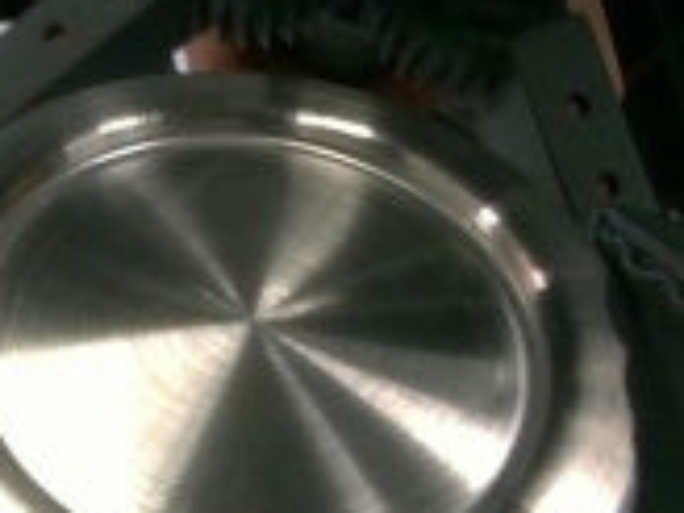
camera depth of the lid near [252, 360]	8.0 centimetres
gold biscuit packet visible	false
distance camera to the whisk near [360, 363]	no whisk visible
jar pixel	no jar in this image
